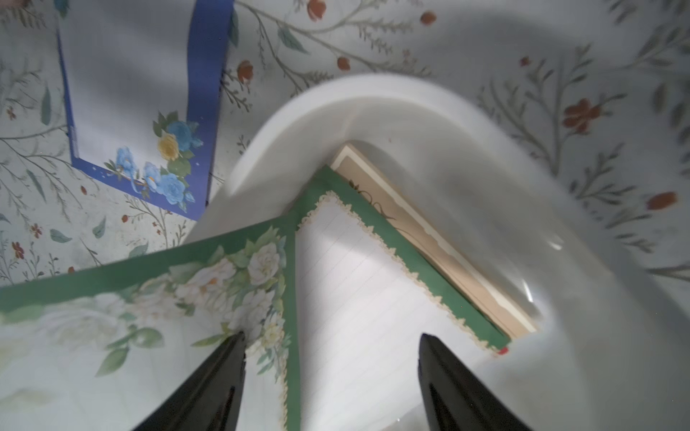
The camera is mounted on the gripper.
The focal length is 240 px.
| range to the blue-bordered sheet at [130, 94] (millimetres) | 172 |
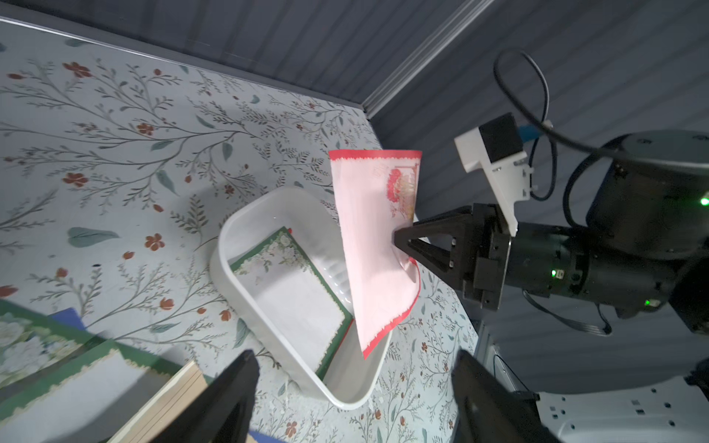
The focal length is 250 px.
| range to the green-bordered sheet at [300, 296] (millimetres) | 342 |
